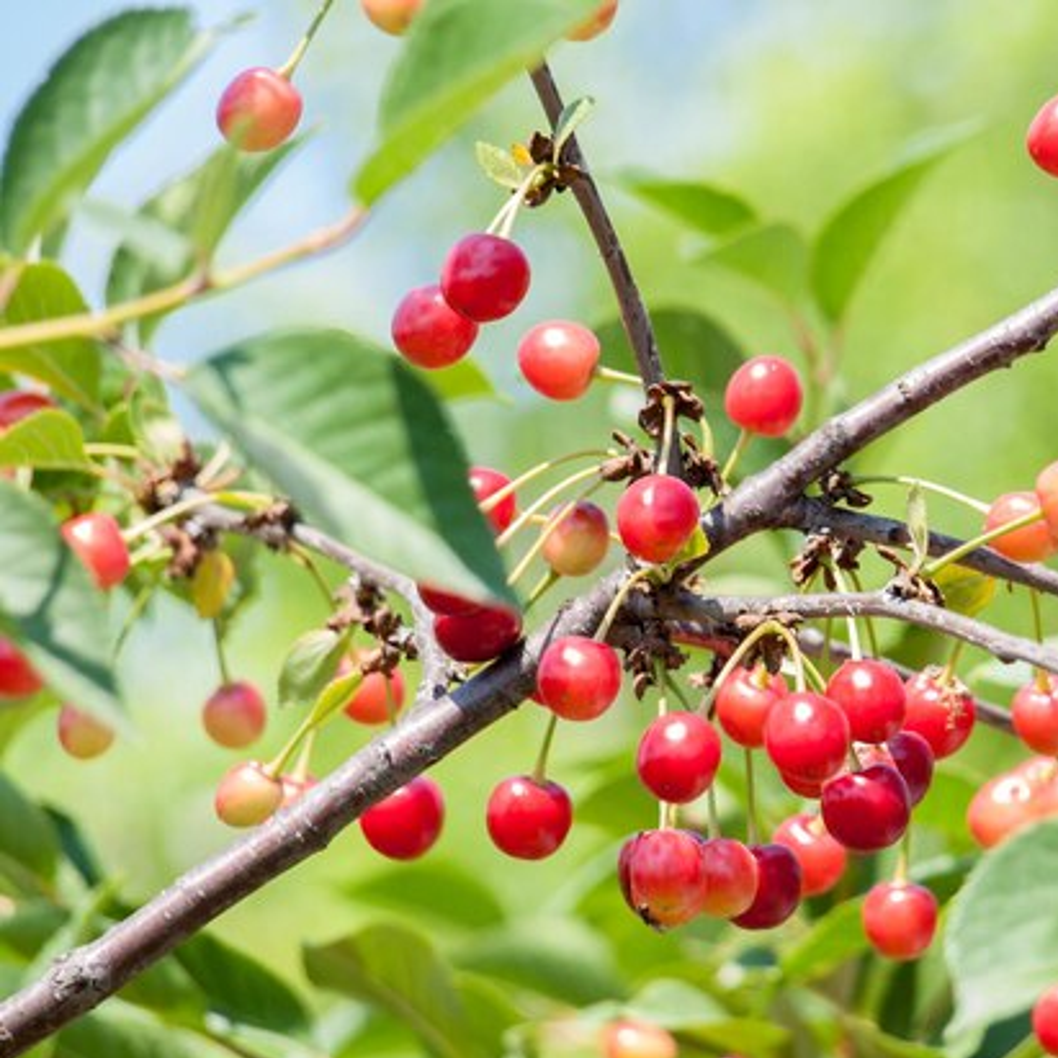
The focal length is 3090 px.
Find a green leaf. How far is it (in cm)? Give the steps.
Pixel: (353, 454)
Edges: (235, 346), (508, 593)
Apparent span = sqrt((508 - 235)^2 + (593 - 346)^2) = 368 px
True span: about 5.7 cm
Distance from the camera = focal length * true span / apparent span = 3090 * 5.7 / 368 = 47.9 cm
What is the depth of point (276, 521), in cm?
64.1
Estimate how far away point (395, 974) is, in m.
0.72
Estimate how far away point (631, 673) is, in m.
0.58
